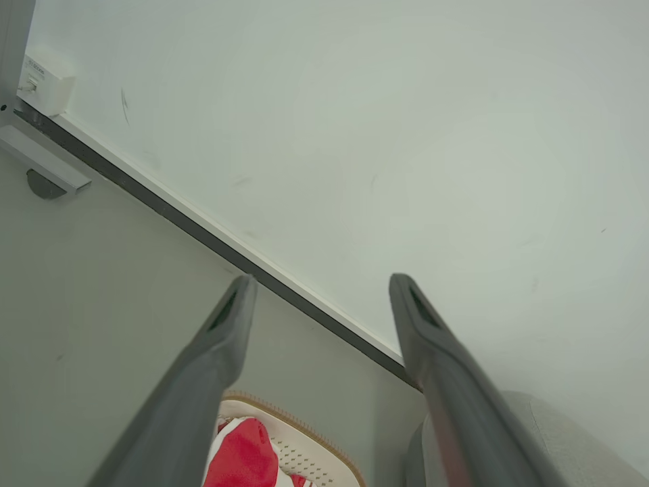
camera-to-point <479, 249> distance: 27.6 inches.
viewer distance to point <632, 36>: 19.6 inches.
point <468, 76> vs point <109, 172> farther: Point <109, 172>.
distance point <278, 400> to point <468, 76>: 26.5 inches.
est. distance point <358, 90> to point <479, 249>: 16.0 inches.
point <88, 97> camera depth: 25.2 inches.
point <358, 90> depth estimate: 22.9 inches.
